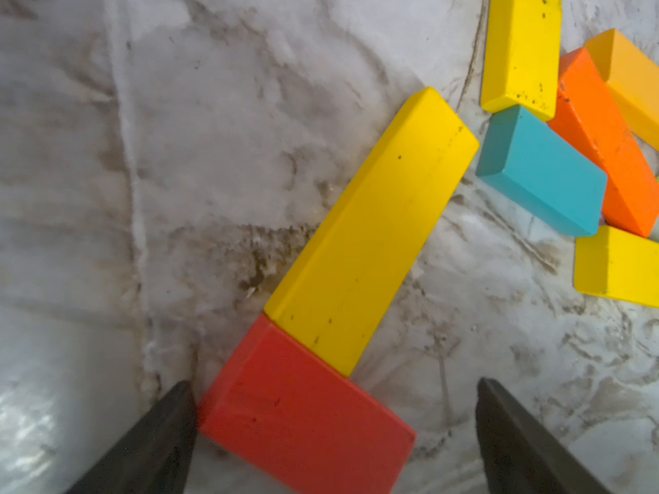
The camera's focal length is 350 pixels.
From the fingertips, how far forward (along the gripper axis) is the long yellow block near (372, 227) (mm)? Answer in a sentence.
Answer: Along the tool axis, the long yellow block near (372, 227) sits beyond the tool tip by 32 mm.
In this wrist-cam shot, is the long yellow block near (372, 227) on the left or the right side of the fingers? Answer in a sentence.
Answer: In this image, the long yellow block near (372, 227) sits on the gripper's right.
